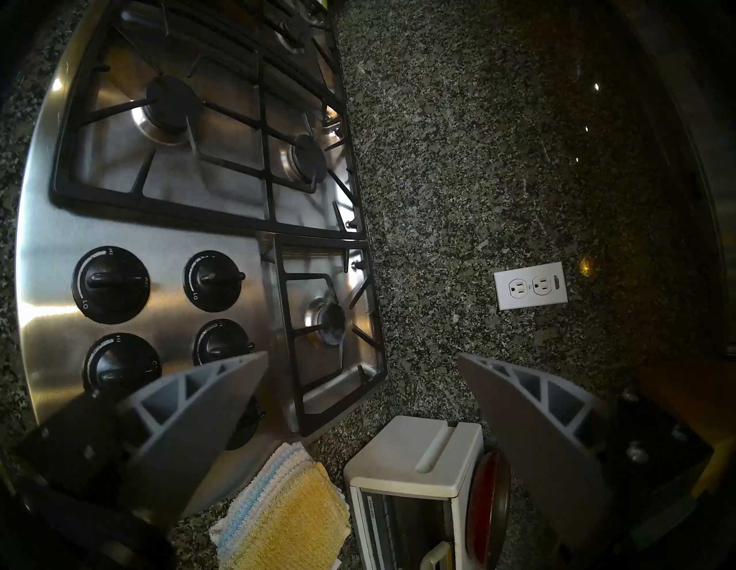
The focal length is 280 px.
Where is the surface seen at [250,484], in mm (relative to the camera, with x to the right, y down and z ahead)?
(-128, 229, 285)

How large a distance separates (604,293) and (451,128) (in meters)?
0.41

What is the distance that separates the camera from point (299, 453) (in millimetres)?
301

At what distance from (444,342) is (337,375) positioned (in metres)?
0.23

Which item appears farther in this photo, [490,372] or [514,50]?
[514,50]

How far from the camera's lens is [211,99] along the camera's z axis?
31.1 cm

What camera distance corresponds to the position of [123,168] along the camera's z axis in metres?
0.24

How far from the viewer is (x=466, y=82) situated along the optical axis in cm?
50.2

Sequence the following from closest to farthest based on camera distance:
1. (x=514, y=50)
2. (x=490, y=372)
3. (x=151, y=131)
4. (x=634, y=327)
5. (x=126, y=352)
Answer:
(x=490, y=372) < (x=126, y=352) < (x=151, y=131) < (x=634, y=327) < (x=514, y=50)

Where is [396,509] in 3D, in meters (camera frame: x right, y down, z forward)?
(0.051, 0.353, 0.391)

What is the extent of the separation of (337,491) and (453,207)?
49.7 centimetres

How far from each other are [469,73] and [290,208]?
17.61 inches

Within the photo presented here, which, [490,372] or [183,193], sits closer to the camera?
[490,372]

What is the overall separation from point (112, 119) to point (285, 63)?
0.30 meters

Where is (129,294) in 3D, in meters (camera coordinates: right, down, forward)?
(-0.206, 0.011, 0.222)

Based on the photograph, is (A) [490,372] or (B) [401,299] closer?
(A) [490,372]

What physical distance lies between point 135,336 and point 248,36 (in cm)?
44.2

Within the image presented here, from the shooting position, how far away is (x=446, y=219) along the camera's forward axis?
53.8 centimetres

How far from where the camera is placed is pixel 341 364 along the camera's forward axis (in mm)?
463

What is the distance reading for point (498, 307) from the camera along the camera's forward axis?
0.49 metres

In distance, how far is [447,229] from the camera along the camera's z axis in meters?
0.54

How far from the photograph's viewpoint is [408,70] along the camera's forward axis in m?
0.56

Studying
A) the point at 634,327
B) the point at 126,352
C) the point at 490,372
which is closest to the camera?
the point at 490,372
